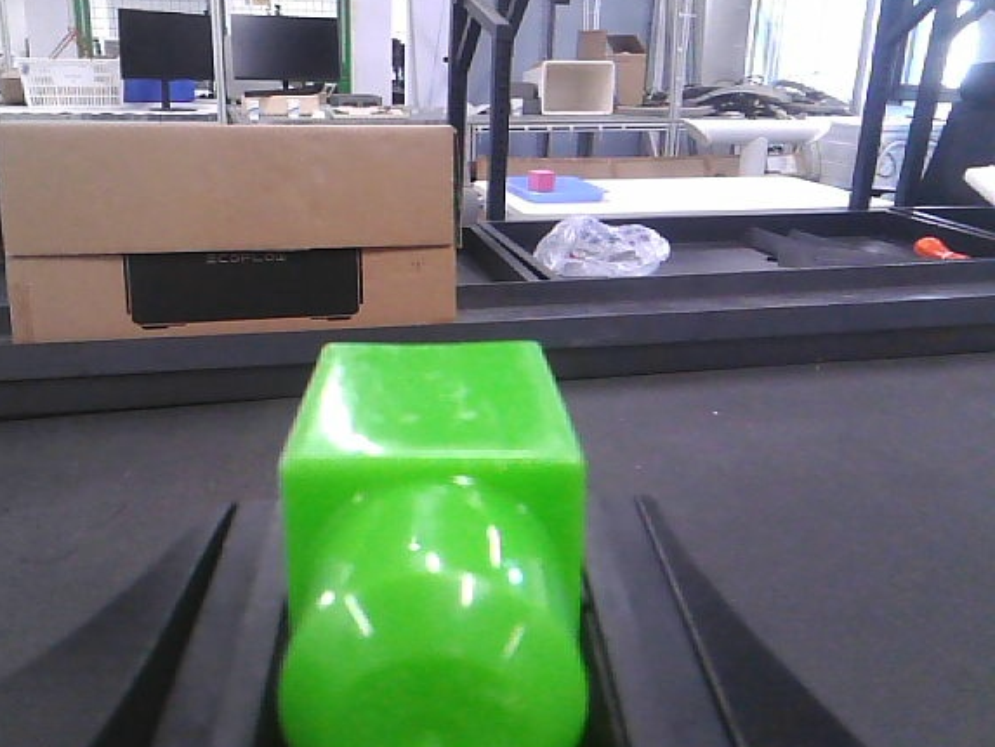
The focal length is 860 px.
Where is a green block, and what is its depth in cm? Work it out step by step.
Position in the image: (431, 428)
Endpoints: (285, 553), (584, 553)
Span in pixels = 584 − 285 = 299 px
Real span ≈ 3.0 cm
Depth = focal length × real span ÷ span in pixels = 860 × 3.0 ÷ 299 = 8.6 cm
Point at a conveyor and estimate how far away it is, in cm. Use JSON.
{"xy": [856, 508], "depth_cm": 70.8}
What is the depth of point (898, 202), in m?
2.113
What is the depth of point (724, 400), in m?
0.924
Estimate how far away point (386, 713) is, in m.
0.074
